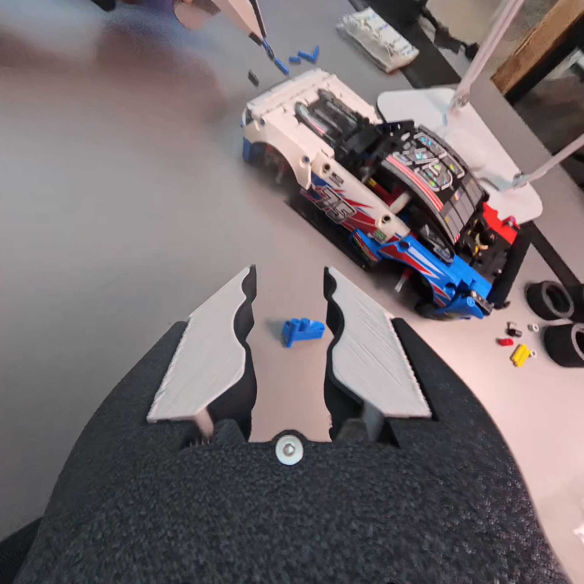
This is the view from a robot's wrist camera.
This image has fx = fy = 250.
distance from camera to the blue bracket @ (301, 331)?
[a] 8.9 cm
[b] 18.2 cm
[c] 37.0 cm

b

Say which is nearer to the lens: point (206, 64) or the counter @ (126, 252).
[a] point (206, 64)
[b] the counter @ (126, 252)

b

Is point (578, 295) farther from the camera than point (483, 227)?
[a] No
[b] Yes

b

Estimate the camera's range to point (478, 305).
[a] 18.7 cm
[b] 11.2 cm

a

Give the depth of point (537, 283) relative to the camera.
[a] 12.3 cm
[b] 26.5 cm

b

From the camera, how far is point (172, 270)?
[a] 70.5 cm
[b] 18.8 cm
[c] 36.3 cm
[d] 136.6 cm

b

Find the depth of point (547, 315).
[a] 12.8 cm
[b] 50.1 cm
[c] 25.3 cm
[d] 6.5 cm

c

